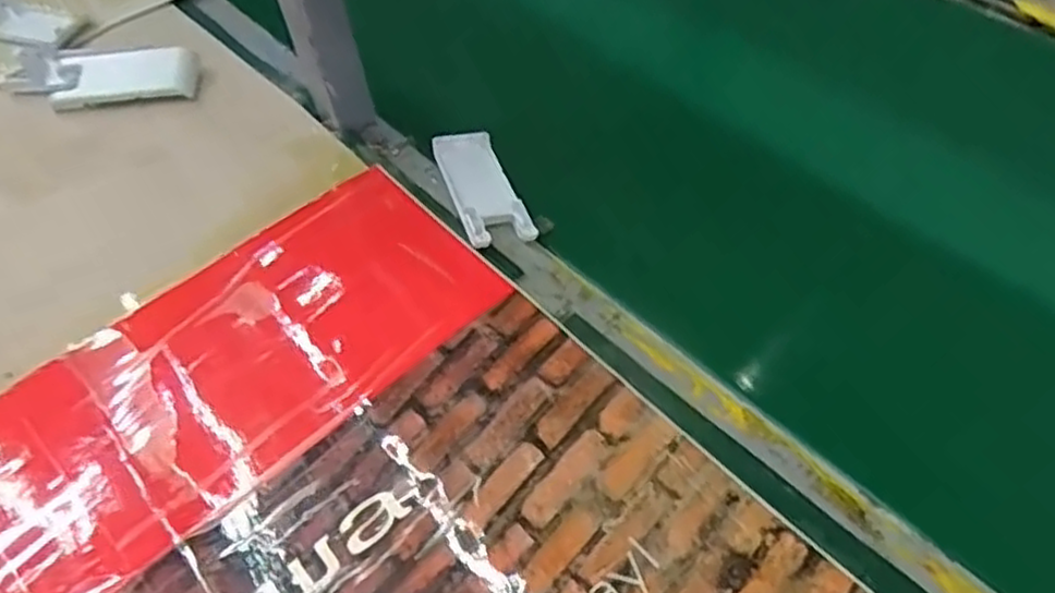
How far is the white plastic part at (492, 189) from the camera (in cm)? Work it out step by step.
Edges: (470, 132), (524, 241)
Actual size: about 7.7 cm
Apparent size = sqrt((524 - 470)^2 + (241 - 132)^2) = 122 px
Focal length: about 770 px
Distance from the camera = focal length * actual size / apparent size = 770 * 7.7 / 122 = 48.6 cm
